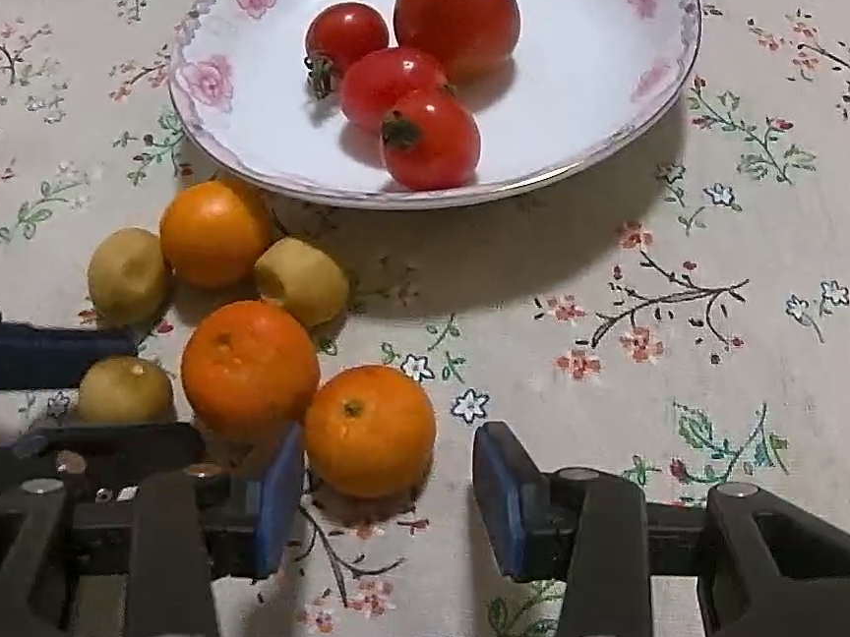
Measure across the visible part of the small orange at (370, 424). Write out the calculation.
True span ≈ 3.3 cm
Edge pixels: (370, 365), (370, 501)
Span in pixels = 501 - 365 = 136 px
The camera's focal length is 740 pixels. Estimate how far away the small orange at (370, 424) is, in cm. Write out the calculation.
Depth = focal length × true span / span in pixels = 740 × 3.3 / 136 = 18.0 cm
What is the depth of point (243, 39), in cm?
27.0
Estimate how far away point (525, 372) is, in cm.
19.2
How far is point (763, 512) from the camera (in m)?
0.084
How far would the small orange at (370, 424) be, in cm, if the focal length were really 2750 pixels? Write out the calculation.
Depth = focal length × true span / span in pixels = 2750 × 3.3 / 136 = 66.7 cm
